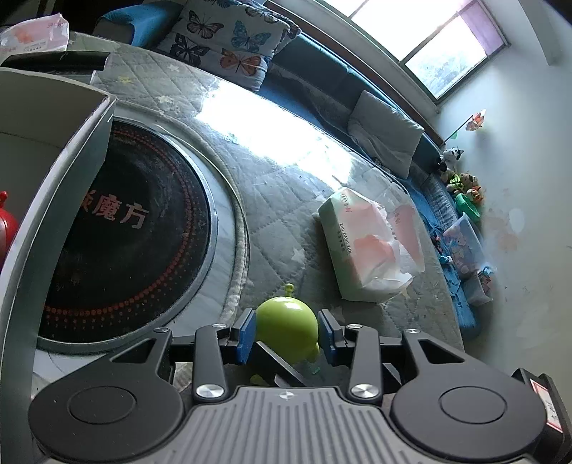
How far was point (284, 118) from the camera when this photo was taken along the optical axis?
438mm

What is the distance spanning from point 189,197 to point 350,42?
2472 millimetres

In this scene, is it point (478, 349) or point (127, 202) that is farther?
point (478, 349)

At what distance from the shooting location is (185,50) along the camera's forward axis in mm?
998

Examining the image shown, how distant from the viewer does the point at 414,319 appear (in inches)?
13.94

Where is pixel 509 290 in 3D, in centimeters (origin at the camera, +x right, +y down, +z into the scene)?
(159.2, 29.0, 139.6)

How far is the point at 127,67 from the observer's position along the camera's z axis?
0.879ft

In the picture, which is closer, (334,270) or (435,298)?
(334,270)

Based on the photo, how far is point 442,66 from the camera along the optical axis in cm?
200.5

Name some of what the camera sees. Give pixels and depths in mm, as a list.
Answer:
- table [279,200]: 307 mm
- tissue pack [368,243]: 264 mm
- round black induction hob [129,236]: 182 mm

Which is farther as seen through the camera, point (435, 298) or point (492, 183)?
point (492, 183)

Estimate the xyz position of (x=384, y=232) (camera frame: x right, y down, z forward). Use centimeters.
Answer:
(10.2, -1.9, 26.9)

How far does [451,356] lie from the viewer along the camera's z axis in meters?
0.07

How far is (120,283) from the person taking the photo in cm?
16.1

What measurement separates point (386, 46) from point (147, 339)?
9.686 feet

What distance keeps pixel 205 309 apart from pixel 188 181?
0.431 feet

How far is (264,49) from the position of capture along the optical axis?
1149 millimetres

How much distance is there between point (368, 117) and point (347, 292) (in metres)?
1.76
